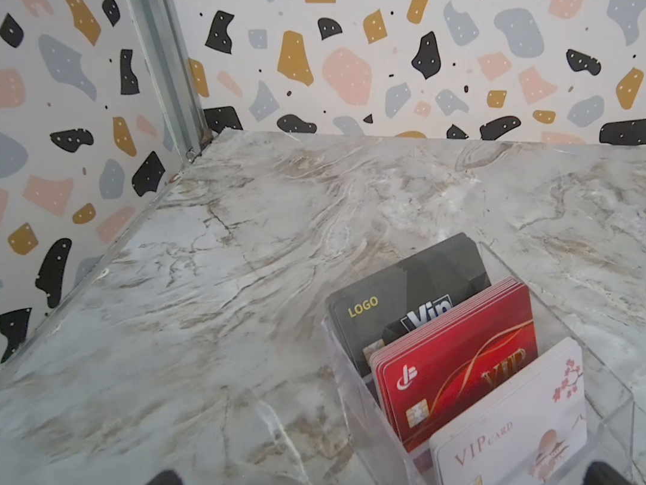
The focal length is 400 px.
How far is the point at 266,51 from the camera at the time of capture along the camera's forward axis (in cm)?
47.9

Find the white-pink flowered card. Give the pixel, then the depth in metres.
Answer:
[510, 433], 0.154 metres

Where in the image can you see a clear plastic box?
[613,409]

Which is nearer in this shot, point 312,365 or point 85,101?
point 312,365

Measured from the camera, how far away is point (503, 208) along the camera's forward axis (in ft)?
1.140

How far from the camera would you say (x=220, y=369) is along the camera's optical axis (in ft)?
0.817

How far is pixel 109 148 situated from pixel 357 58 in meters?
0.268

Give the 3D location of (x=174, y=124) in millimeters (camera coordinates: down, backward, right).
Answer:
(-128, -514, -169)

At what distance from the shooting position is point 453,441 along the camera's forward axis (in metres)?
0.143

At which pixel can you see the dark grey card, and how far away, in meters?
(411, 285), 0.191 meters

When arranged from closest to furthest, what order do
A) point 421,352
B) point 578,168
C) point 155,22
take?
point 421,352
point 578,168
point 155,22

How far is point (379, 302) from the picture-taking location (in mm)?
185

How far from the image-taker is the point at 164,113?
0.505 m

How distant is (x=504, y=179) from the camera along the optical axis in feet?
1.263

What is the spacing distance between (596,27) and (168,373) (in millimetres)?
489

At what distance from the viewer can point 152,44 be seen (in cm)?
46.9

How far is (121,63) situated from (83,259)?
186mm

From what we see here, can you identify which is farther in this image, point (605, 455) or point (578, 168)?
point (578, 168)

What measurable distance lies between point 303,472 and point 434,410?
0.239 ft

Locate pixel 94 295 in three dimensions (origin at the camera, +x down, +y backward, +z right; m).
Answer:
(0.036, -0.311, -0.158)
